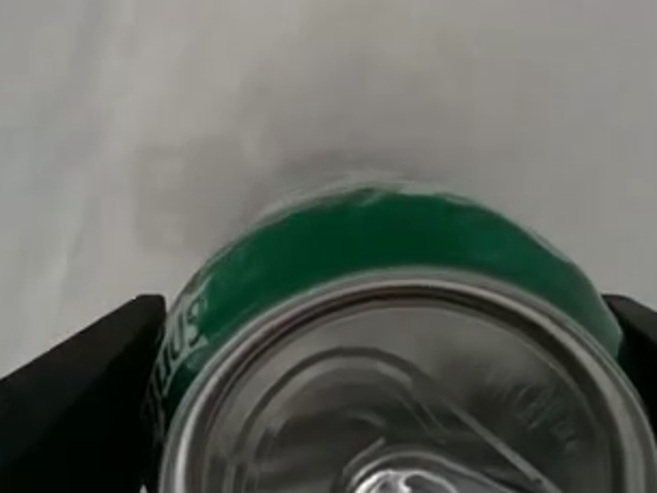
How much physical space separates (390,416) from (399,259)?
0.018 meters

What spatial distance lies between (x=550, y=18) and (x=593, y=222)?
6.1 cm

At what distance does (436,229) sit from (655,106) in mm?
150

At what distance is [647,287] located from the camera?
0.218 m

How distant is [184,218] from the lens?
8.04 inches

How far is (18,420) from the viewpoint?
6.7cm

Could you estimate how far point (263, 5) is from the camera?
0.634 ft

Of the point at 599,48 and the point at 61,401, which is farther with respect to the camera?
the point at 599,48

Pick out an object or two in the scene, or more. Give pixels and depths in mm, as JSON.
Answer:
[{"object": "green can", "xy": [393, 399], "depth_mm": 82}]

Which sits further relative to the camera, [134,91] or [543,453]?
[134,91]

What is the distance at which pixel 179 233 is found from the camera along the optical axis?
205 mm

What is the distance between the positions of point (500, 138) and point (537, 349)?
133 millimetres

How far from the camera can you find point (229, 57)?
19.6cm

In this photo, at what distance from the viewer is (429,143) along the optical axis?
0.204 meters

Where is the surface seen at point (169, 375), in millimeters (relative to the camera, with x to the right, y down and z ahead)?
(-20, 16, 85)

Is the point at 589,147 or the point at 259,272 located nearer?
the point at 259,272

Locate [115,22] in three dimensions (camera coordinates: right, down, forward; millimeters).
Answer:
(-61, -64, 191)

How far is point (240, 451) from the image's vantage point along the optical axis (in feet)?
0.267
